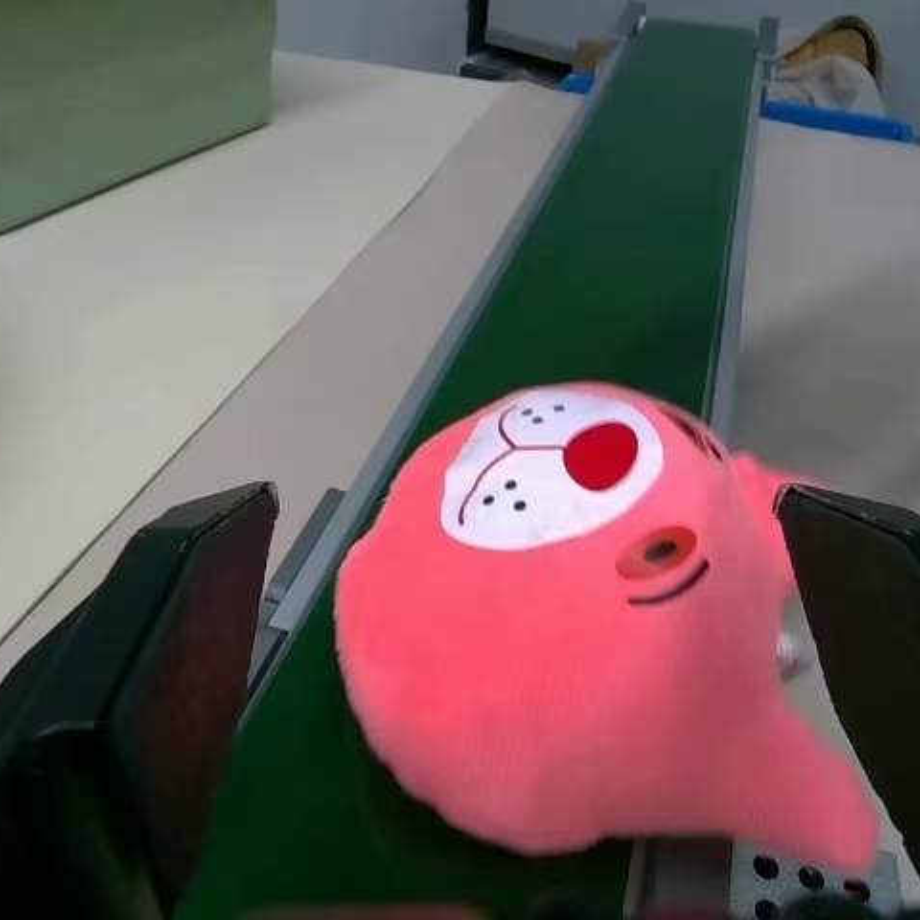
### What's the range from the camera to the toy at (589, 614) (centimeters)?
13

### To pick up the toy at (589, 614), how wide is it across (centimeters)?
8

